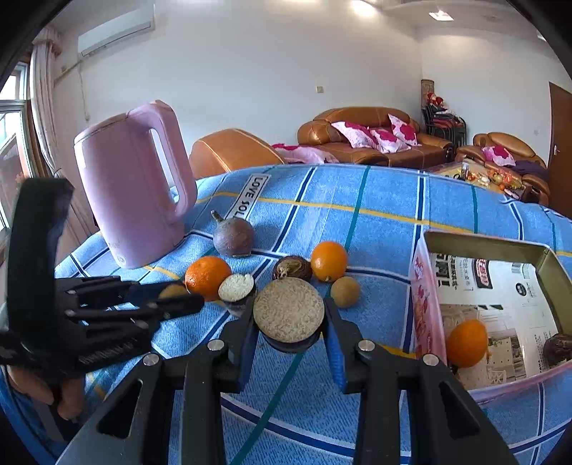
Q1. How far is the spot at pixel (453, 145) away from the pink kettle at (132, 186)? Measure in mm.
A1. about 3623 millimeters

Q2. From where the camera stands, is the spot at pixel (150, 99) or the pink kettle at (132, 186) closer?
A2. the pink kettle at (132, 186)

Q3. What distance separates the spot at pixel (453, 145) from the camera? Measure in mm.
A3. about 2297 millimeters

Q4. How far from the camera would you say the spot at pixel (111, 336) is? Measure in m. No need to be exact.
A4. about 0.08 meters

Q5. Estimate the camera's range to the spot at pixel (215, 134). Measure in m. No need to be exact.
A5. about 1.09 meters

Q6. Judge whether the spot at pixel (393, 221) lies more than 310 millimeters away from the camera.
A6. no

